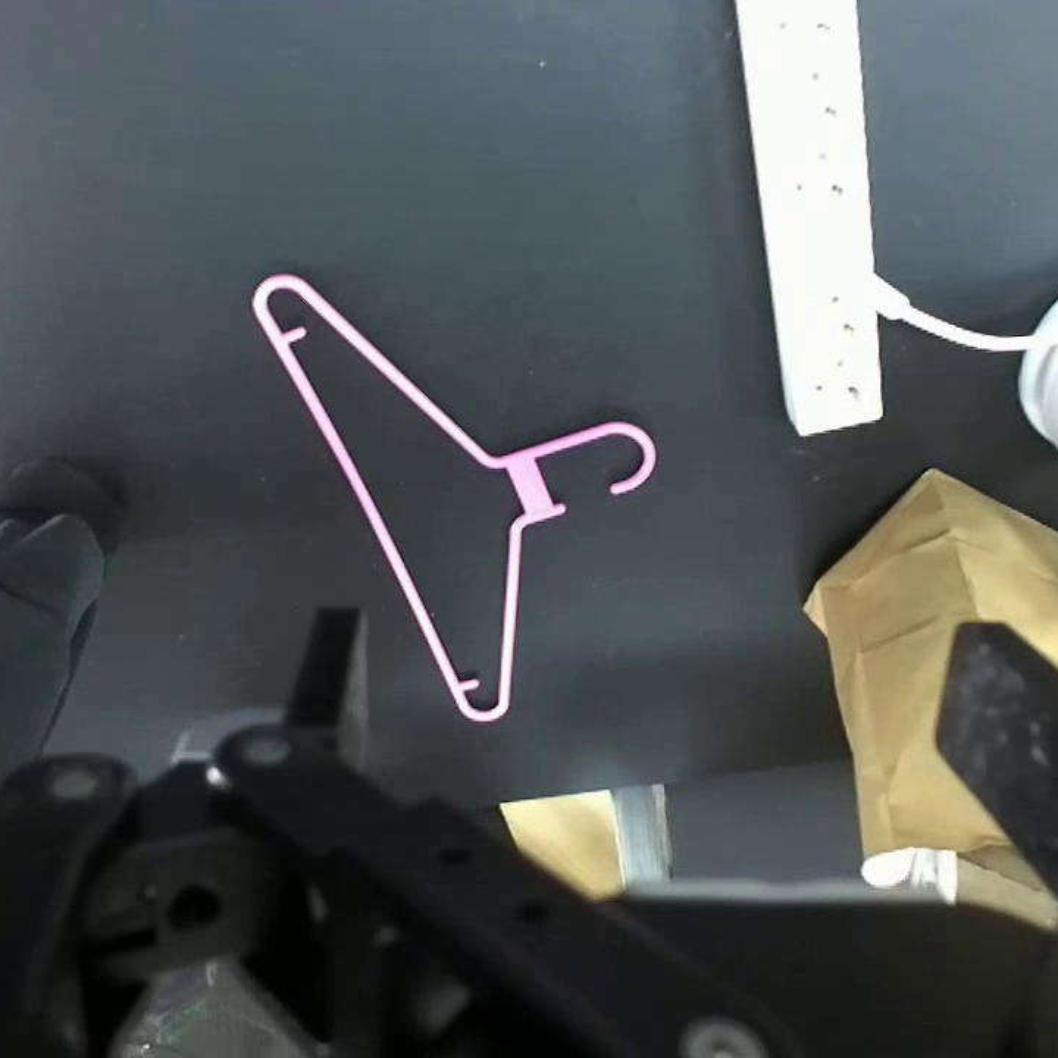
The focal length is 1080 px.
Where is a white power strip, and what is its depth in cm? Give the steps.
Pixel: (801, 60)
Opposite edges: (762, 218), (871, 209)
Size in the image = sqrt((871 - 762)**2 + (218 - 209)**2) = 109 px
True size ~ 5.8 cm
Depth = focal length * true size / size in the image = 1080 * 5.8 / 109 = 57.5 cm
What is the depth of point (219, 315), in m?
0.669
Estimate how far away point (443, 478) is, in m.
0.734
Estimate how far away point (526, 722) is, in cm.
86.5
